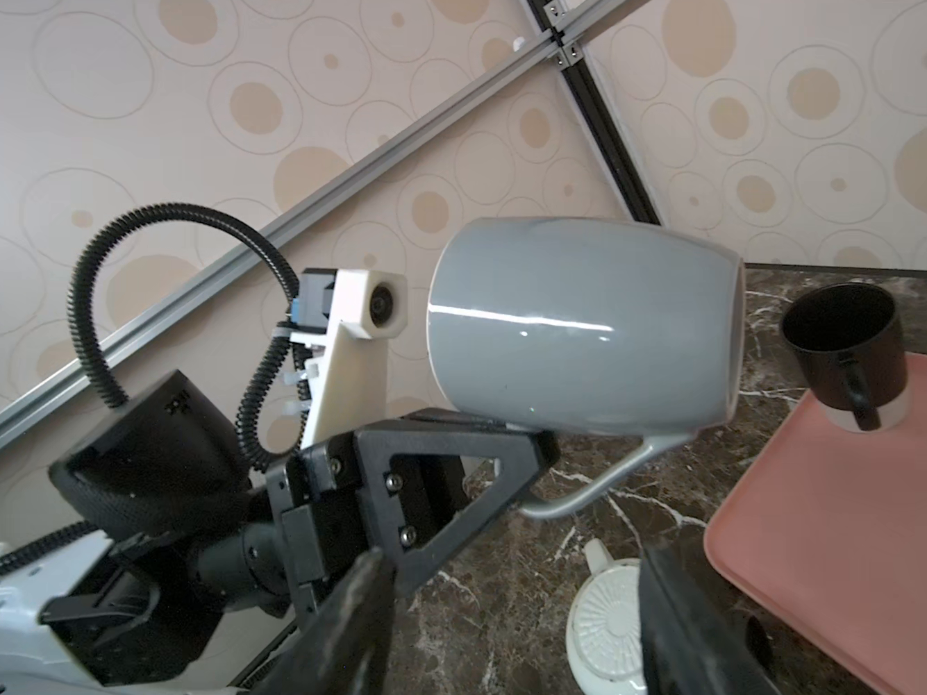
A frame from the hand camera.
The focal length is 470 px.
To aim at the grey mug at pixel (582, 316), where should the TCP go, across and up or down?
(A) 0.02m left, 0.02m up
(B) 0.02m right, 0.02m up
(B) 0.02m right, 0.02m up
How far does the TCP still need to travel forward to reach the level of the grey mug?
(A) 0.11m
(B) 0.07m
(B) 0.07m
